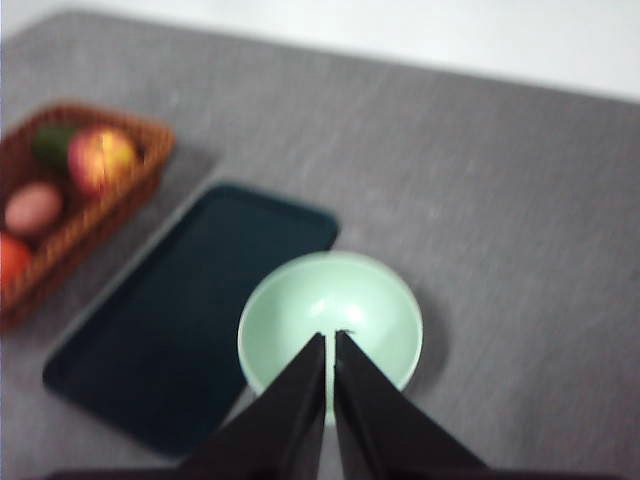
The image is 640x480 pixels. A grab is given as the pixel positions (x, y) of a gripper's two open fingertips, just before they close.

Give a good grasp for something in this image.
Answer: [[340, 306], [424, 292]]

